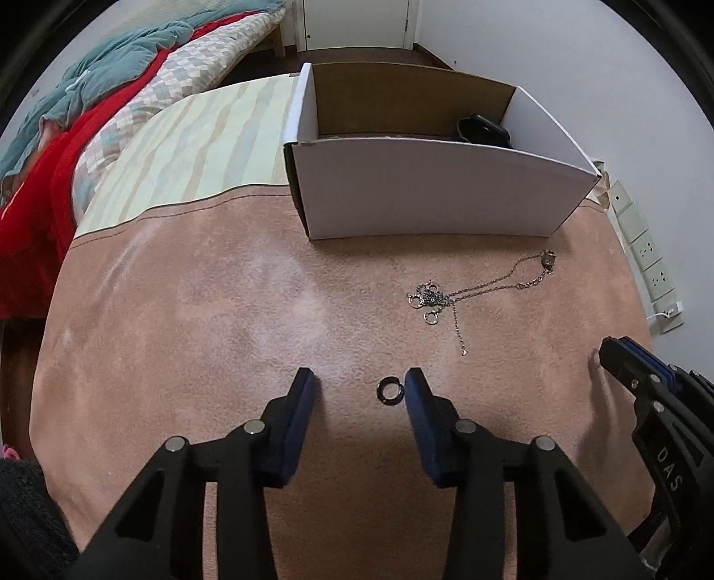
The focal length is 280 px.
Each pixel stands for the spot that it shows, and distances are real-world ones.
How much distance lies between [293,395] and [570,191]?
18.6 cm

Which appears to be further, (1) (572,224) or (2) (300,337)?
(1) (572,224)

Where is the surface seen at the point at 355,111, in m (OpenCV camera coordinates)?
(-0.003, -0.155, 0.182)

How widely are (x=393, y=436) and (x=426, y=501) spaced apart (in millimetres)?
40

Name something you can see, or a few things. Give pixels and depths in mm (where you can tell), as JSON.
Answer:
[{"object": "dark ring", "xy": [390, 391]}, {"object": "white cardboard box", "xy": [427, 192], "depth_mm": 127}, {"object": "silver chain necklace", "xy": [483, 288]}]

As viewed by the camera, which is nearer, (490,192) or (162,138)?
(490,192)

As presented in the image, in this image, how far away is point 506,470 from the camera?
6.1 cm

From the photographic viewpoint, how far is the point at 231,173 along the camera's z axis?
0.183m

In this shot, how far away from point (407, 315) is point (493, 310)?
5.3cm

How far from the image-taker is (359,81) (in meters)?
0.156

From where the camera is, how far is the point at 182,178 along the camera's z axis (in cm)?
18.4

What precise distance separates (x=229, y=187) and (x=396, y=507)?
230 mm

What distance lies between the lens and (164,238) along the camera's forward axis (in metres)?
0.159

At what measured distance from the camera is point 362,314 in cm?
14.2

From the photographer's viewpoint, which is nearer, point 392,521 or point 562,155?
point 392,521

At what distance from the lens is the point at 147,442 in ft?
0.350

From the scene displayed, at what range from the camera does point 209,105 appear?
0.240m

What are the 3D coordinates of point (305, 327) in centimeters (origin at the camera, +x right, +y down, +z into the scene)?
(-2.7, 1.2, 13.8)
